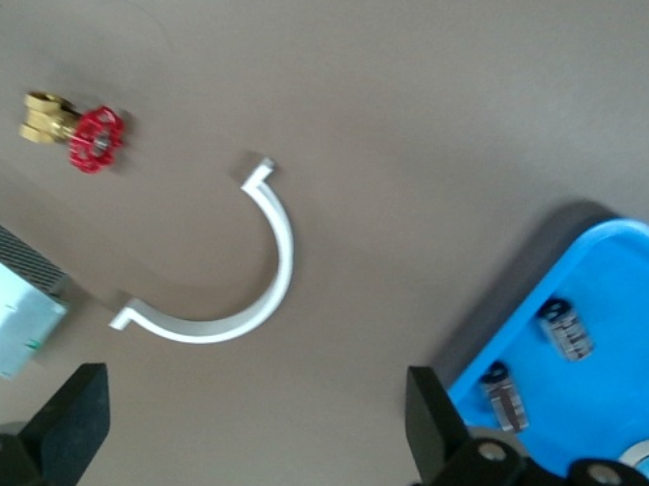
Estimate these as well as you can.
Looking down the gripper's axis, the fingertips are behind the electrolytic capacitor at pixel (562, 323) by 23.9cm.
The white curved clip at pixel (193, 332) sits 43.9cm from the camera.
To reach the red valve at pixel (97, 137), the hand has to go left.
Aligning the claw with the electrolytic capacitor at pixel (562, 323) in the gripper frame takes 23.1cm to the right and 5.8cm down.
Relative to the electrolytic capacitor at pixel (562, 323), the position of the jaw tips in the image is lower.
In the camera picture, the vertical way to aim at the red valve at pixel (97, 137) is up.
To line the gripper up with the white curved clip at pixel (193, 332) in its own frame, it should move 7.2cm to the left and 7.5cm down.
